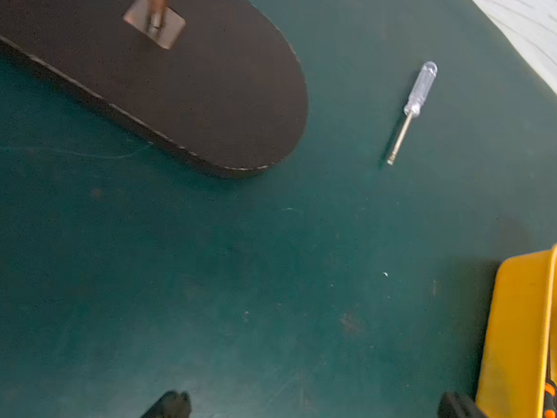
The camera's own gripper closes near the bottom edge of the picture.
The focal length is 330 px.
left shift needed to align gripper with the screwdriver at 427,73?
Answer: no
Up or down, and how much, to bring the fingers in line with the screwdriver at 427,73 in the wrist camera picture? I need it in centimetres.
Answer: Move 7.1 centimetres up.
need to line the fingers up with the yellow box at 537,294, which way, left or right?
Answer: Right, as far as I can tell.
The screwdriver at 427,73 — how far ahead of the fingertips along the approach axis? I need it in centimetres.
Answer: 31.9 centimetres from the fingertips.
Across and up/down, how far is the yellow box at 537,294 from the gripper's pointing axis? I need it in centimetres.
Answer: It's 21.6 centimetres right and 10.7 centimetres down in the gripper's frame.
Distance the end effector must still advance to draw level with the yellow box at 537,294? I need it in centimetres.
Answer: 19.2 centimetres ahead.
